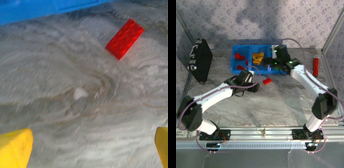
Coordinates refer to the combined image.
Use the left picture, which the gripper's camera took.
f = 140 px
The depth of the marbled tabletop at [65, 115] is 8.1 inches.
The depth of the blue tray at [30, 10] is 7.3 inches.
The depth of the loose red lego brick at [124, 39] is 8.5 inches.
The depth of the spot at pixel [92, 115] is 8.3 inches.
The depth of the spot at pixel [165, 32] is 9.7 inches.
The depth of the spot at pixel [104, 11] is 9.5 inches.
